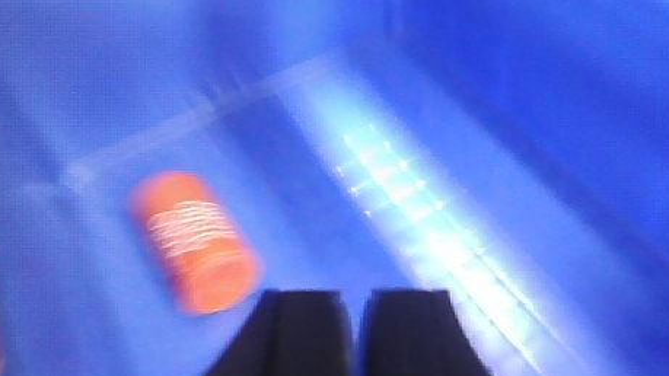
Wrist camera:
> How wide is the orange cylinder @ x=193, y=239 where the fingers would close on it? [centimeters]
4.9 centimeters
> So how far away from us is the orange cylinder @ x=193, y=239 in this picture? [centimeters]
42.6 centimeters
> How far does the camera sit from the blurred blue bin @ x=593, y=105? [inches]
16.4 inches
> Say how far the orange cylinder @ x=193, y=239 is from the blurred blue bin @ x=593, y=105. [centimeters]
24.6 centimeters
